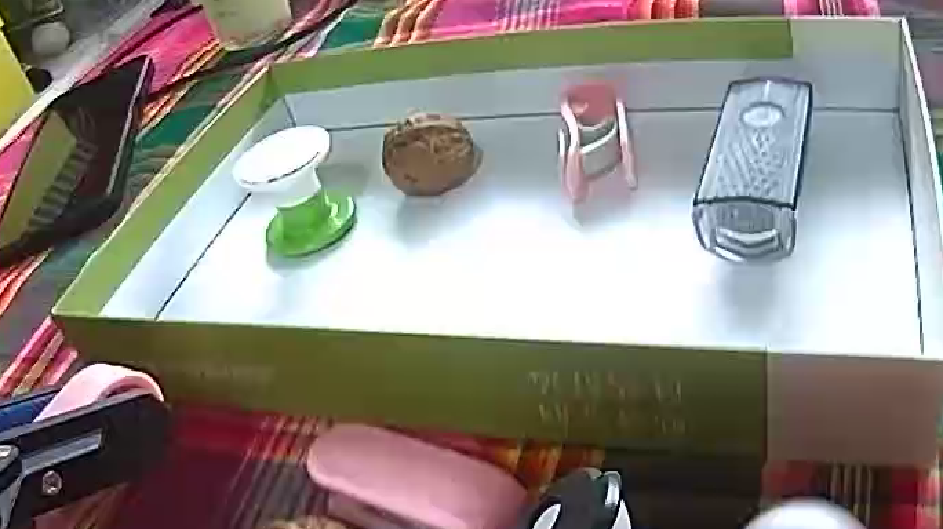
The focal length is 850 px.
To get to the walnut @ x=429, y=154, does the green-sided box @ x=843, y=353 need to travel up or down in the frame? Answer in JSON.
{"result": "up"}
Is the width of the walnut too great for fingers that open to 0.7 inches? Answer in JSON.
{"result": true}
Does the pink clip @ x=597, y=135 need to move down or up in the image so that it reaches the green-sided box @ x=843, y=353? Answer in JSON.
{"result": "down"}
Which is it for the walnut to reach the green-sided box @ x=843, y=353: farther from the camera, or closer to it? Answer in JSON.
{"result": "closer"}
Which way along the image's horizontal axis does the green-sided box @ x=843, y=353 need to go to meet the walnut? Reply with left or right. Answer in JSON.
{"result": "left"}
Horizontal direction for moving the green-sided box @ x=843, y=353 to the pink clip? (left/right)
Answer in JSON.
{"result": "left"}
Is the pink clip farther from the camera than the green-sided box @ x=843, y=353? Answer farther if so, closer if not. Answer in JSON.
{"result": "farther"}
